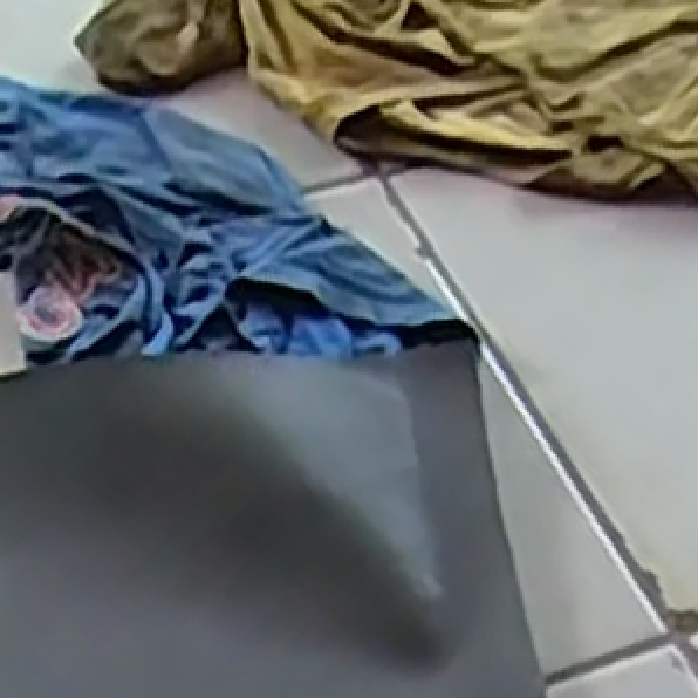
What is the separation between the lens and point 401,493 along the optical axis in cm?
68.6

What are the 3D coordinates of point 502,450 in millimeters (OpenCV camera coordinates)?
(66, 44, 731)

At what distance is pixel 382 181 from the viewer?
0.837m

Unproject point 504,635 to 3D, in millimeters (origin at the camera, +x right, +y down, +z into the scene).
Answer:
(59, 109, 641)

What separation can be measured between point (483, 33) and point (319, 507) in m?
0.323

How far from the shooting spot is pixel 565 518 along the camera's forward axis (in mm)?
707

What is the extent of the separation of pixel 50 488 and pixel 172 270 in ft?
0.436

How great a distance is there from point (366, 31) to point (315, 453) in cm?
28.1

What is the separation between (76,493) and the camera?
0.684 metres

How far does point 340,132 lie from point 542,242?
0.392 ft

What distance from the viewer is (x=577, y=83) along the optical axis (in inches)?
34.36

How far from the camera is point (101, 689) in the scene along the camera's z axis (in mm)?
633

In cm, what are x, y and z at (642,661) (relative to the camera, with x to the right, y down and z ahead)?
(11.3, 12.0, 64.8)

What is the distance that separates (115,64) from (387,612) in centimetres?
35.3

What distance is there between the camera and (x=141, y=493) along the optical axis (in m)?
0.685

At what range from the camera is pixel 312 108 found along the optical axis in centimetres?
85.5

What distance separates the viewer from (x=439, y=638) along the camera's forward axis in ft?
2.101
